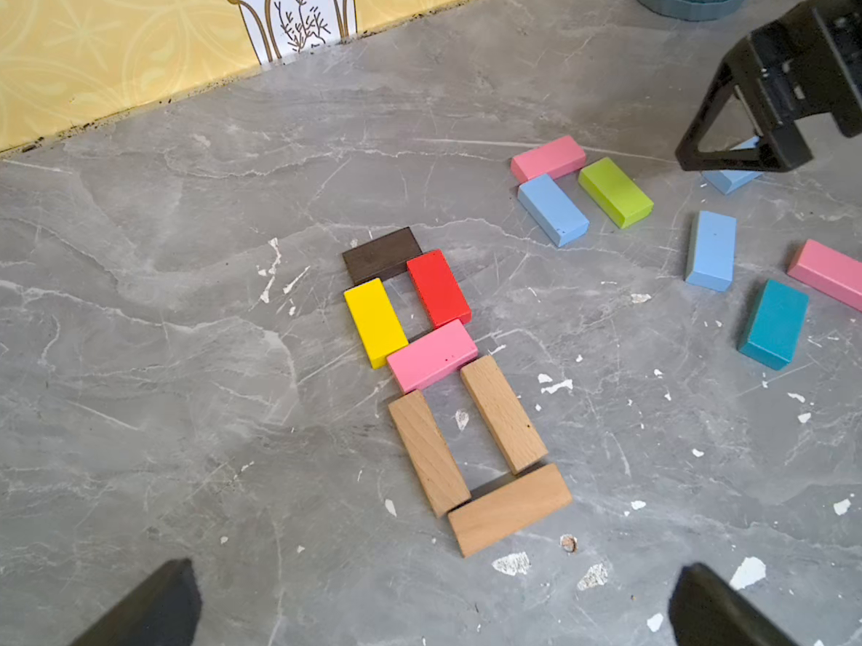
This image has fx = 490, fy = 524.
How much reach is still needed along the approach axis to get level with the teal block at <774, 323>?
24.2 centimeters or so.
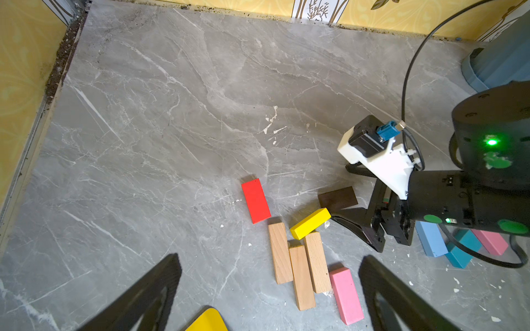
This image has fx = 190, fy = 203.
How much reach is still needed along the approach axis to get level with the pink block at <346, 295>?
9.2 centimeters or so.
